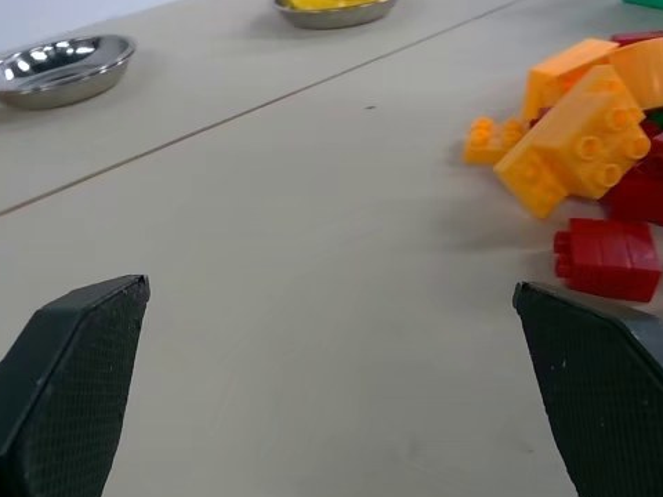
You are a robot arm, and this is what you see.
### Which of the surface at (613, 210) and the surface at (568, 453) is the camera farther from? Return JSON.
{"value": "surface at (613, 210)"}

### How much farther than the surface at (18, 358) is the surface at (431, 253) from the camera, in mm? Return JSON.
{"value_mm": 164}

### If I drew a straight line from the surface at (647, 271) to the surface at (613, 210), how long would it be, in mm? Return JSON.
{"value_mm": 51}

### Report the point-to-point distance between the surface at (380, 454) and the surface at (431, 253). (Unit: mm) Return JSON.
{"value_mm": 98}

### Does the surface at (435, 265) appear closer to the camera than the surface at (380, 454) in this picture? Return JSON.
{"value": false}

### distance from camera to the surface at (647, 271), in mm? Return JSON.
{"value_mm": 189}

